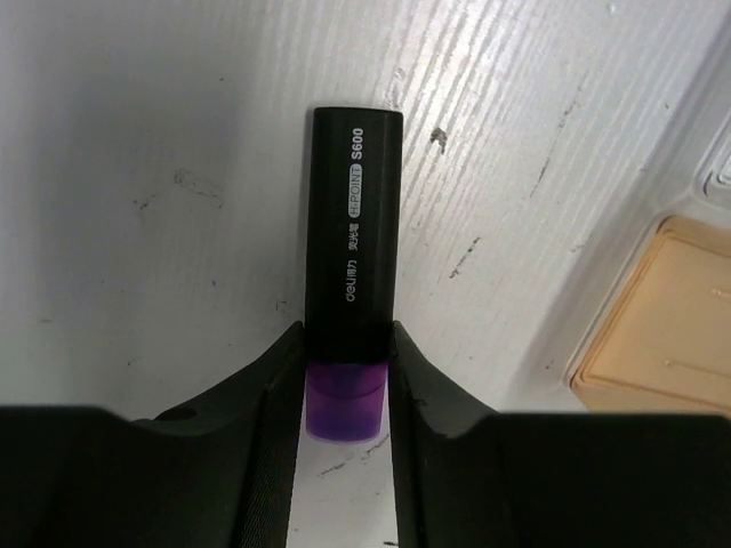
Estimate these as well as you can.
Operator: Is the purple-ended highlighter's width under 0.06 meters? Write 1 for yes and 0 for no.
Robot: 1
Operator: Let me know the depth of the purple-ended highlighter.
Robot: 0.121 meters
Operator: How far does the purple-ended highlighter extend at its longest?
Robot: 0.101 meters
